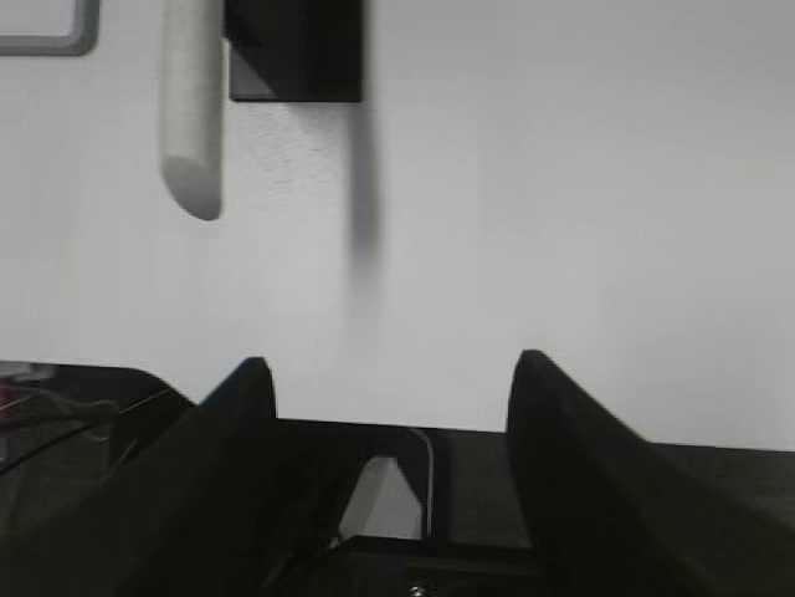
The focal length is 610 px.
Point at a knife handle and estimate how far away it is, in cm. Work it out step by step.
Position in the image: (191, 113)
Edges: (162, 109), (221, 110)
Size in the image = sqrt((221 - 162)**2 + (110 - 109)**2) = 59 px
Physical size ~ 2.0 cm
Distance from the camera = focal length * physical size / size in the image = 610 * 2.0 / 59 = 20.7 cm
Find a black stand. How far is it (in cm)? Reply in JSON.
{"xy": [296, 50], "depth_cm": 32.7}
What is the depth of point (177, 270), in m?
0.361
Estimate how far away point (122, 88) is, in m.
0.370
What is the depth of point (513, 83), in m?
0.347
